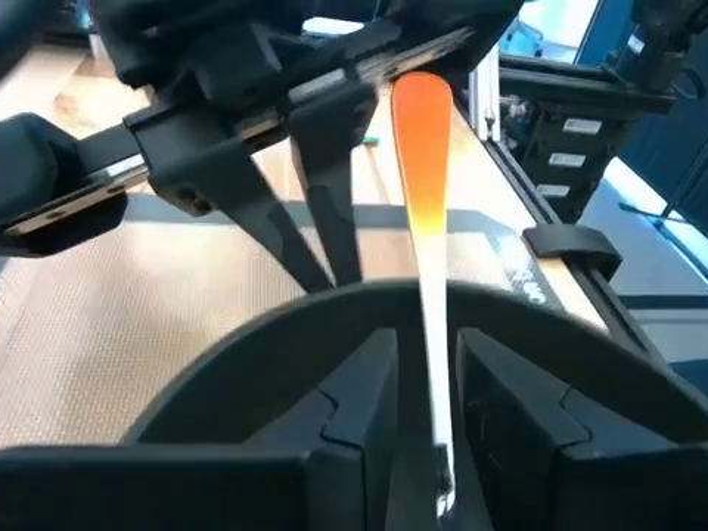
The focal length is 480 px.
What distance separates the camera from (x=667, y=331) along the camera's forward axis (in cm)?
150.1

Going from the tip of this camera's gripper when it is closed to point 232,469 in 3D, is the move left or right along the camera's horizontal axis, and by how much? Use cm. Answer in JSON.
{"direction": "left", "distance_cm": 2.7}

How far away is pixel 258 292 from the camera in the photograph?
0.236 m

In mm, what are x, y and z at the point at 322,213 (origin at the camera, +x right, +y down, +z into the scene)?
(-12, -20, 185)

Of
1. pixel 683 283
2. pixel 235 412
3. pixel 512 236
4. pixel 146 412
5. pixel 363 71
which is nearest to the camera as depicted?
pixel 146 412

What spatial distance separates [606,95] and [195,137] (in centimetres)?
50.7

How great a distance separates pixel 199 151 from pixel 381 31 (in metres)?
0.077

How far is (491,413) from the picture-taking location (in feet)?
0.263

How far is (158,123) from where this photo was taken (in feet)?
0.507

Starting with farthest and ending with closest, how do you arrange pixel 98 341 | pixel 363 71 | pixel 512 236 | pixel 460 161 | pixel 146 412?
pixel 460 161 > pixel 512 236 > pixel 98 341 > pixel 363 71 > pixel 146 412

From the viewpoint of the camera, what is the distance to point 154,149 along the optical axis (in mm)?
151

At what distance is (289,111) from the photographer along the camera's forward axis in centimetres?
16.4

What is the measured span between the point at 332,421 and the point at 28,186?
124mm

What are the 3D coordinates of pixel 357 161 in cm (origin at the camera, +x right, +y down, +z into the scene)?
(0.3, -7.5, 34.6)

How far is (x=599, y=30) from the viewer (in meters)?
2.448

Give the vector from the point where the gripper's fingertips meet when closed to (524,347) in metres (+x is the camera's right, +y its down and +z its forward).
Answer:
(0.034, 0.004, 0.032)

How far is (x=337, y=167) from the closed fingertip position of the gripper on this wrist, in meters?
0.095

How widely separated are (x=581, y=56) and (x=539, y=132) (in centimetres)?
256.8

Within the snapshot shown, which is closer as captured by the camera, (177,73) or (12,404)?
(177,73)

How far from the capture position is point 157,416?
10.1cm

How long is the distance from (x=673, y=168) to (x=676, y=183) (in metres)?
0.070

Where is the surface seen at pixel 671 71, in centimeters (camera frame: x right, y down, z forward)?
(35.4, -21.6, 50.6)

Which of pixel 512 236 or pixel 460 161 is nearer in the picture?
pixel 512 236

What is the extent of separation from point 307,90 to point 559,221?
0.743 ft

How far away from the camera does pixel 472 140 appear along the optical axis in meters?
0.404

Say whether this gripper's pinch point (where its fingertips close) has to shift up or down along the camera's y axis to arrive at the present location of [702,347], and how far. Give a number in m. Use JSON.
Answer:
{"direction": "down", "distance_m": 0.247}

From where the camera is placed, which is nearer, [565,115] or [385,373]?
[385,373]
